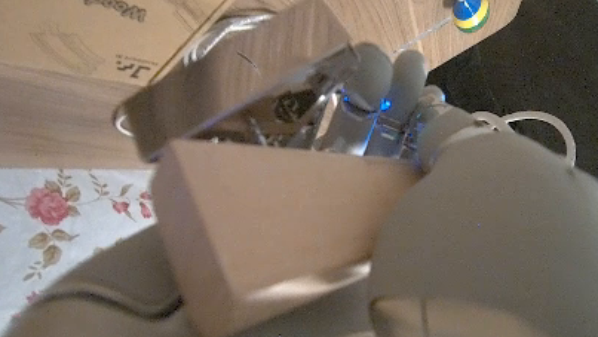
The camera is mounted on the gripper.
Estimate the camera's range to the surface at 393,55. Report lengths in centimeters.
Approximately 61.5 centimeters.
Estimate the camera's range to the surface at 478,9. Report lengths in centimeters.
Approximately 47.1 centimeters.
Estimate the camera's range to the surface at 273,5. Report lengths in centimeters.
Approximately 38.2 centimeters.
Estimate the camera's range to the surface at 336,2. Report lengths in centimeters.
Approximately 41.5 centimeters.
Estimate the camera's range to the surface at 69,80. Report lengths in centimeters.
Approximately 37.7 centimeters.
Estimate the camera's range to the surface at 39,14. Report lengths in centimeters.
Approximately 21.6 centimeters.
